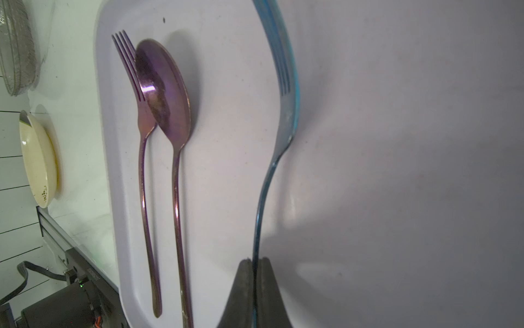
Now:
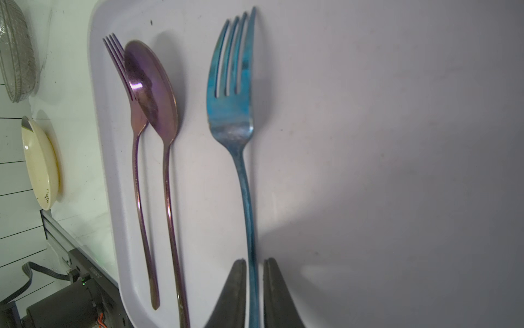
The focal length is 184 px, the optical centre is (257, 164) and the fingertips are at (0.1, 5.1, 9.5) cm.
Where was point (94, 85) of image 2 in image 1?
[99, 83]
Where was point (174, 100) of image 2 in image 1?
[188, 104]
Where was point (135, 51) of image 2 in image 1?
[148, 51]
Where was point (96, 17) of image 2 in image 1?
[104, 11]
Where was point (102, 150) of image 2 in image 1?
[106, 150]
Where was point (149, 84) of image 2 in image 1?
[161, 86]
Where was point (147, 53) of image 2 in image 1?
[161, 53]
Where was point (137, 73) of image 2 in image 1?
[149, 73]
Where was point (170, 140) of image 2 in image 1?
[180, 145]
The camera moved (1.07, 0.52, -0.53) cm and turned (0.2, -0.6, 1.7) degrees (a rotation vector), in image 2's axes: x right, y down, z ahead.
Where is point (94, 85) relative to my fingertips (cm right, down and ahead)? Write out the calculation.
Same point in image 1: (99, 83)
Lens distortion: small
With the camera's turn undone = (99, 83) rotated by (-0.2, 0.6, -1.7) degrees = (100, 89)
Shift in x = 100 - 94 = 6 px, too small to triangulate
Depth ≈ 16.5 cm
Right of the camera ≈ -14.6 cm
Down from the camera ≈ -6.6 cm
From the fingertips = (right, down, depth) - fingertips = (-14.6, -6.6, 16.5) - (0.1, 5.1, 9.5) = (-14.7, -11.7, 7.0) cm
If I closed now, would that point be between the fingertips? no
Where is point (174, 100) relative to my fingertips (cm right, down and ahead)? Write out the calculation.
Same point in image 1: (188, 104)
Lens distortion: small
With the camera's turn undone = (188, 104) rotated by (-0.2, 0.6, -1.7) degrees = (189, 107)
Shift in x = 189 - 174 = 15 px
Pixels from centre = 189 - 257 = -68 px
Depth = (focal length · move right - pixels from centre · move ahead) / shift = (184 · 1.07 - (-68) · (-0.53)) / 15 = (196.88 - 36.04) / 15 = 160.84 / 15 = 10.7 cm
Right of the camera ≈ -4.8 cm
Down from the camera ≈ -3.4 cm
From the fingertips = (right, down, depth) - fingertips = (-4.8, -3.4, 10.7) - (0.1, 5.1, 9.5) = (-4.9, -8.5, 1.2) cm
If I closed now, would that point be between the fingertips? no
